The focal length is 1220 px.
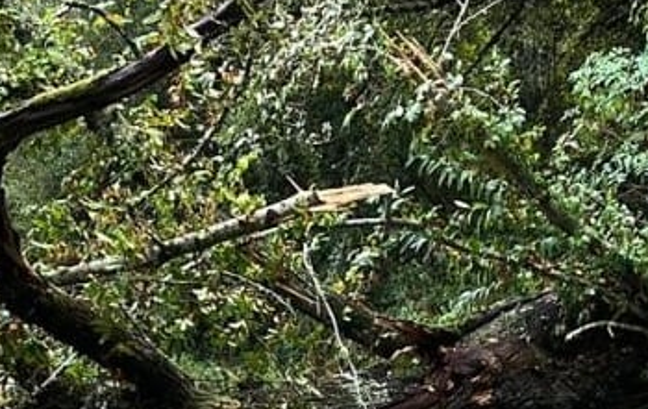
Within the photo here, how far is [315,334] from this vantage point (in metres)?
9.55

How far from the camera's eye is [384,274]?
53.7 ft

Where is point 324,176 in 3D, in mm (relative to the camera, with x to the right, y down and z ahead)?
(15, -367, 16193)

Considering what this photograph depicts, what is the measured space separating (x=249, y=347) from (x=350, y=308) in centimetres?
163

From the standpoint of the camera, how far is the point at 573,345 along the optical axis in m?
11.9

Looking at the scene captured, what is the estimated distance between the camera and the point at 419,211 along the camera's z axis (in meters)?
11.5

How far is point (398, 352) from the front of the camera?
11.1 metres

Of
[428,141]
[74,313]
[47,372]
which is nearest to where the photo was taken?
[74,313]

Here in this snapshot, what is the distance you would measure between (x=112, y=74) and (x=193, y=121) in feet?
16.7

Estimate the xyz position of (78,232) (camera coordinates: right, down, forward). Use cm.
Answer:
(-165, 19, 831)

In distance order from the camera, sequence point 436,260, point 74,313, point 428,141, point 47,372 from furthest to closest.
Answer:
point 436,260
point 428,141
point 47,372
point 74,313

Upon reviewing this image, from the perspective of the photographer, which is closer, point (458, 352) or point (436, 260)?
point (458, 352)

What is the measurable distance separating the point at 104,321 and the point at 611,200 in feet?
18.6

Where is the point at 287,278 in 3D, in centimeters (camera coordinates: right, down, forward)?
(-28, 57, 943)

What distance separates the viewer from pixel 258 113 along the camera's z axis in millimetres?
12421

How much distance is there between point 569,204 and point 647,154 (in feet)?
4.56

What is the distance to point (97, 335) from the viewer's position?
7.74m

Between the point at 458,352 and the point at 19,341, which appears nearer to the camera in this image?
the point at 19,341

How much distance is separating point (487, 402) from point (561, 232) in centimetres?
178

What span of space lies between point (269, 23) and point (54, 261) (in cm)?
218

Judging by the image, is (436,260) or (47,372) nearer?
(47,372)

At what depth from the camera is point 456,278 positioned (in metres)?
13.5

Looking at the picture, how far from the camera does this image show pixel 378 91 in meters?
13.1
